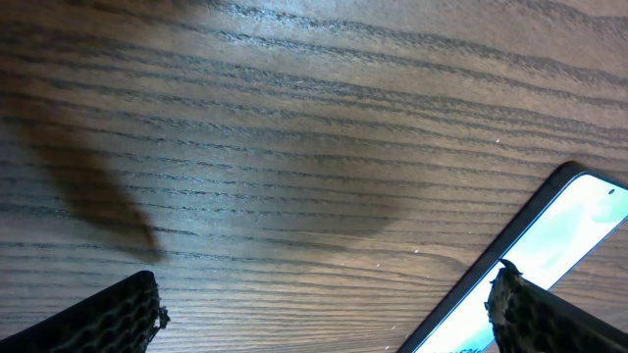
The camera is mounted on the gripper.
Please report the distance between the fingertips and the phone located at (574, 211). 143 mm.
